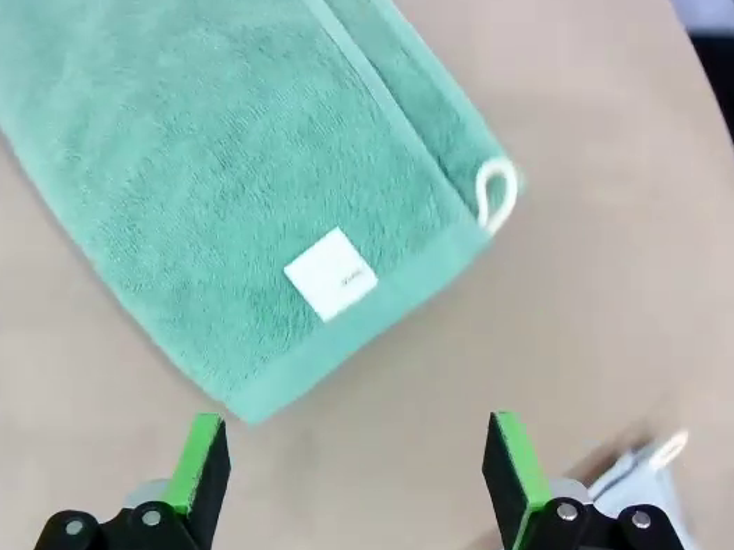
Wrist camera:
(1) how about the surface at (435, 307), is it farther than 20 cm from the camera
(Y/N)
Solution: Y
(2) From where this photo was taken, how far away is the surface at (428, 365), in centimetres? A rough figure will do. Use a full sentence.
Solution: The surface at (428, 365) has a depth from the camera of 25 cm.
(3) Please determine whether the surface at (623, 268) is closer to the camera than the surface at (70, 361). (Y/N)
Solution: N
